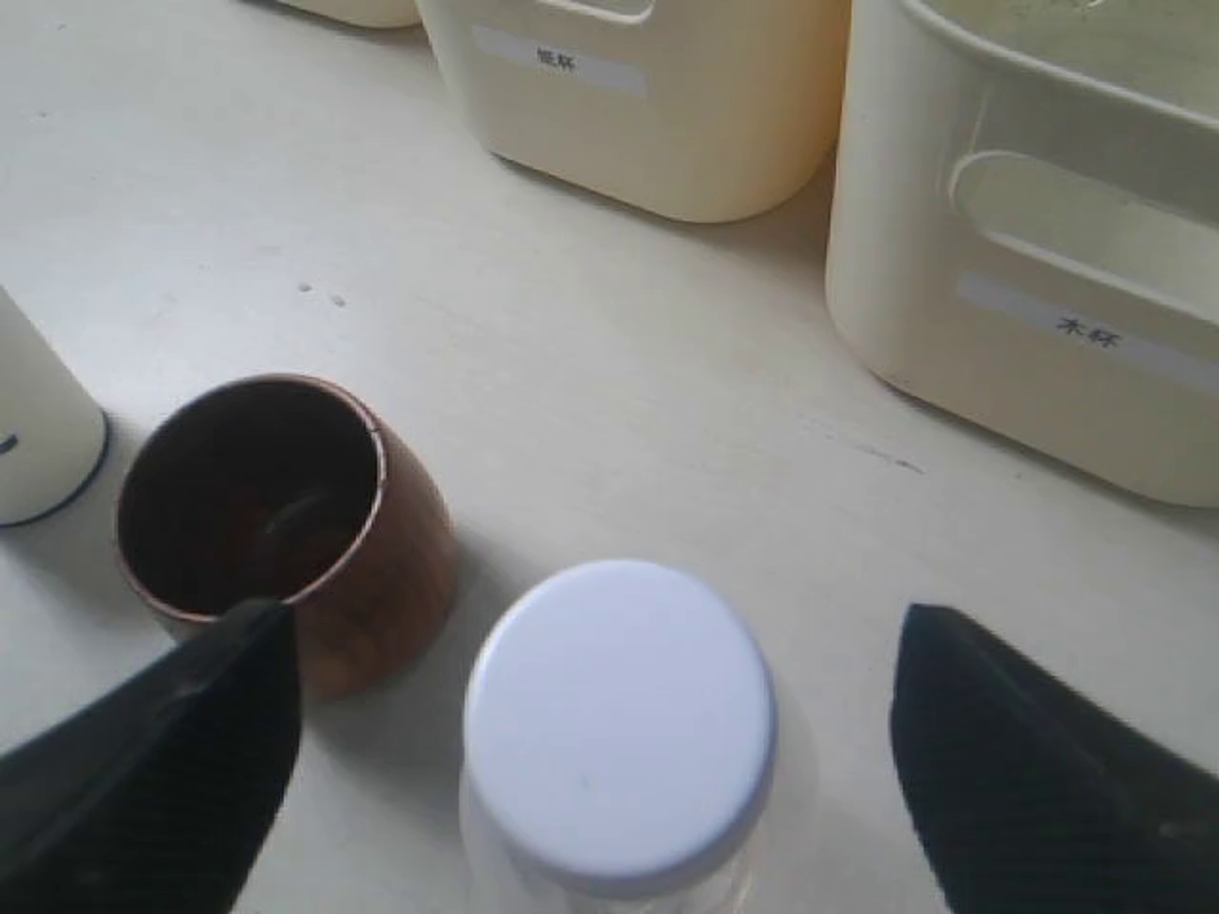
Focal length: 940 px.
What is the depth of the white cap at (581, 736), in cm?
11.4
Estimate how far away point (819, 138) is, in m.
0.334
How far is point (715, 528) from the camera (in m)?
0.295
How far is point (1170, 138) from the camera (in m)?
0.180
